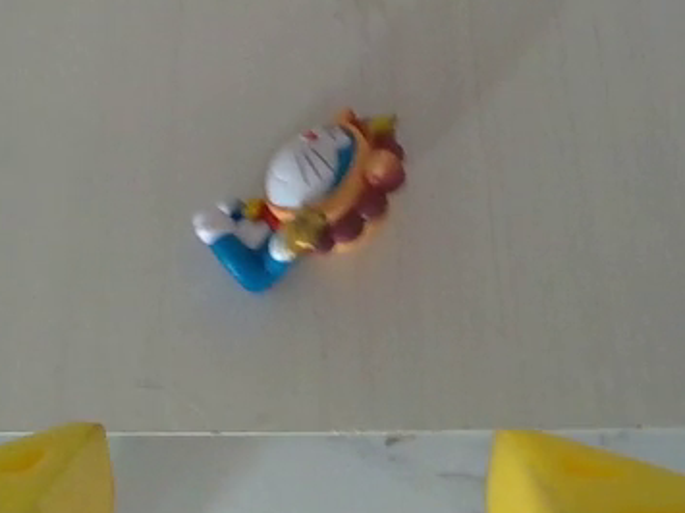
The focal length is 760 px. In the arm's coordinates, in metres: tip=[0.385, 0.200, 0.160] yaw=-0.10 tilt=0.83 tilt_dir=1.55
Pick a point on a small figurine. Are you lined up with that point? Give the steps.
Small figurine: pixel (330, 178)
Spot straight below the gripper: (344, 484)
Error right in the image ≈ 0.002 m
Error up in the image ≈ 0.060 m
Image right, in the arm's axes = (cos(yaw), sin(yaw)) = (cos(-0.10), sin(-0.10)) = (0.995, -0.100)
Image up, in the arm's axes = (-sin(yaw), cos(yaw)) = (0.100, 0.995)
Move = error right * image right + error up * image up = 0.002 * (0.995, -0.100) + 0.060 * (0.100, 0.995) = (0.008, 0.059) m
New position = tip + move = (0.385, 0.200) + (0.008, 0.059) = (0.393, 0.259) m
Length of the move = sqrt(0.008^2 + 0.059^2) = 0.060 m
Lined up (within 0.02 m)? 0.060 >= 0.02, so no
